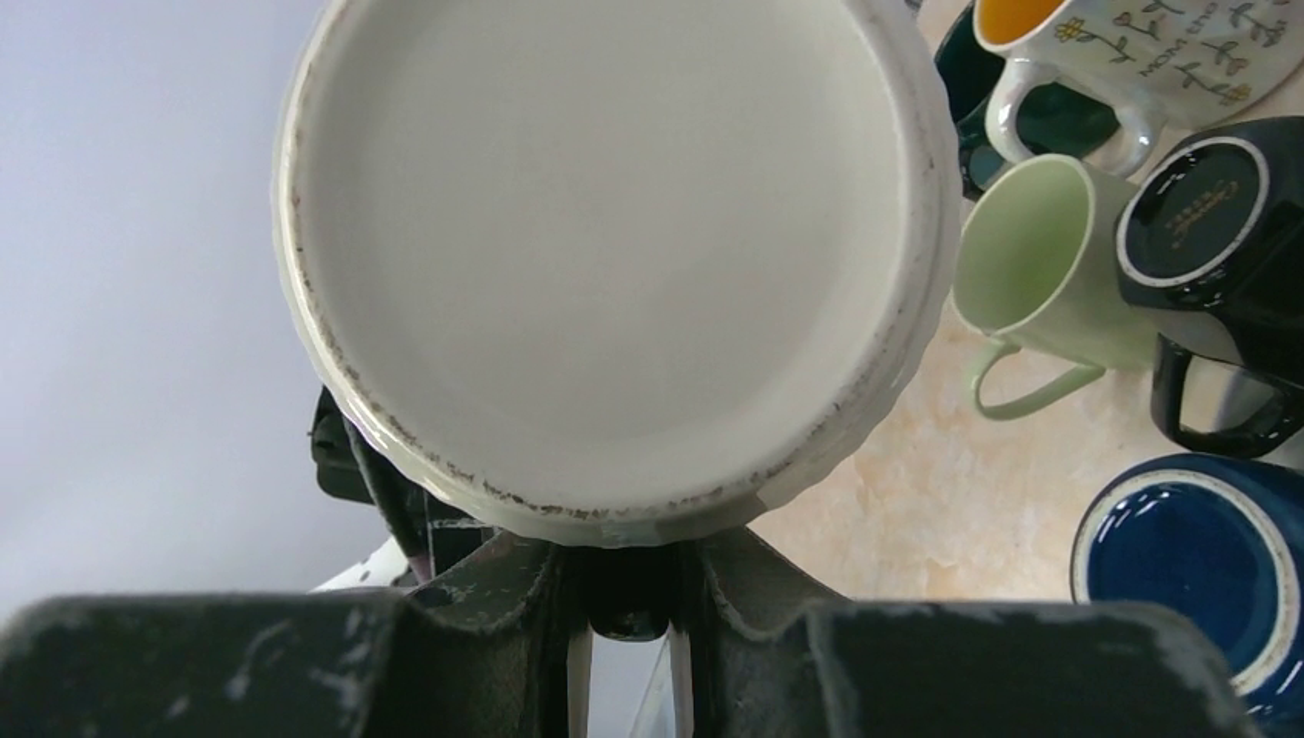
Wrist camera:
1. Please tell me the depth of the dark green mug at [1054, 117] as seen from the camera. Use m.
0.369
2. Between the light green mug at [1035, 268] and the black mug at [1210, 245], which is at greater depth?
light green mug
